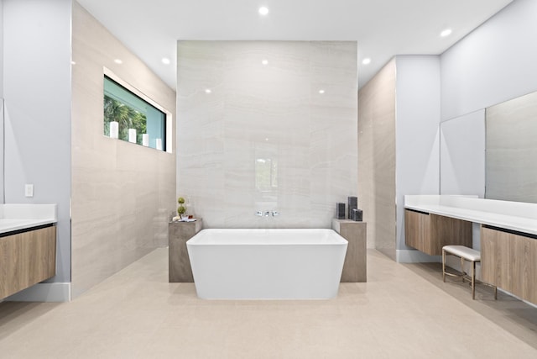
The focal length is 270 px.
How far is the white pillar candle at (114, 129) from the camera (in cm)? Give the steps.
Endpoints: (114, 121), (114, 138)
Actual size ≈ 21.6 cm
Apparent size = 138 − 121 = 17 px
Depth = focal length × actual size / apparent size = 270 × 21.6 / 17 = 343.1 cm
